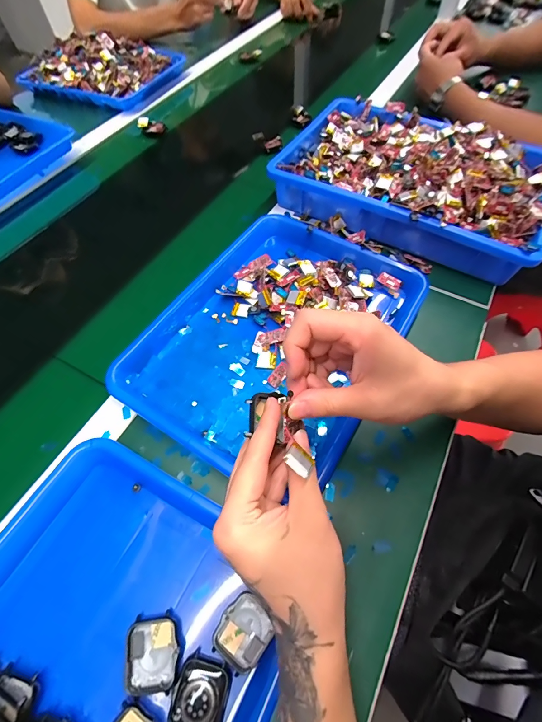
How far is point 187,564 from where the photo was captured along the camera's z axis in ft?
0.941

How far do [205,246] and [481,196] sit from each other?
62.7 cm

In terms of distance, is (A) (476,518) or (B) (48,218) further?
(B) (48,218)

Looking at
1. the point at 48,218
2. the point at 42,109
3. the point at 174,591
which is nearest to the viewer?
the point at 174,591

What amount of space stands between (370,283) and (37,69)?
0.889 metres

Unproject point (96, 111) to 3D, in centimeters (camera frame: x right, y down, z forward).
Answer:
(-37.6, -53.9, 72.0)

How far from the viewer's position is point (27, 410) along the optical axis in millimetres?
975

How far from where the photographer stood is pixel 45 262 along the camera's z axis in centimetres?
73.5

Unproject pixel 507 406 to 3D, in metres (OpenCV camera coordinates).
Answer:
(0.203, 0.039, 0.287)

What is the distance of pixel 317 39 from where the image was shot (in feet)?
5.919

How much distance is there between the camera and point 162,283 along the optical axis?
0.934m

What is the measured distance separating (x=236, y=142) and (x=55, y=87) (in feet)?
2.670

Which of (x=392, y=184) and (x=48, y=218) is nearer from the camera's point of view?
(x=392, y=184)

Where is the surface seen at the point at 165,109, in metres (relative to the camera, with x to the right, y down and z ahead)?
(-0.249, -0.593, 0.787)

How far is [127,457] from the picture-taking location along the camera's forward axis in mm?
309

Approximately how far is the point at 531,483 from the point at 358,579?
30.3 cm

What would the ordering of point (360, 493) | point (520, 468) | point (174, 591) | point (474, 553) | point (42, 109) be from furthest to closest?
point (42, 109) → point (520, 468) → point (474, 553) → point (360, 493) → point (174, 591)

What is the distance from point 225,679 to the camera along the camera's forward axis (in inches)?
9.59

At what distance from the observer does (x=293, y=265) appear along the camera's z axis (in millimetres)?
438

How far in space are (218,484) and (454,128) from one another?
0.588 meters

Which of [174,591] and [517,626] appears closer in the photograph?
[174,591]

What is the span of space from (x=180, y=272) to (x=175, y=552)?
767mm

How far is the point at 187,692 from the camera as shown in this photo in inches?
9.35
